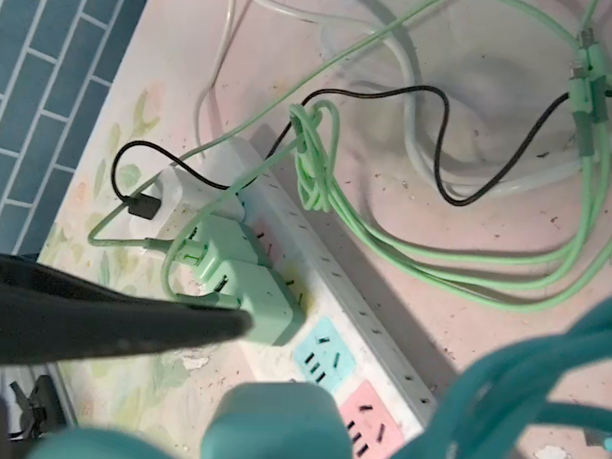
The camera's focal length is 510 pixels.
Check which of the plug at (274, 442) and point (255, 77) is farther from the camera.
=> Point (255, 77) is further away.
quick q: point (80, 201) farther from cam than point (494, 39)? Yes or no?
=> yes
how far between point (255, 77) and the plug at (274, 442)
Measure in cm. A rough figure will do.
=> Roughly 37 centimeters in a straight line.
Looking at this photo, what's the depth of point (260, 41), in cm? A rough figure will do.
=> Somewhere near 43 centimeters.
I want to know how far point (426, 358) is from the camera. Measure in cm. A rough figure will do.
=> It's roughly 28 centimeters from the lens.
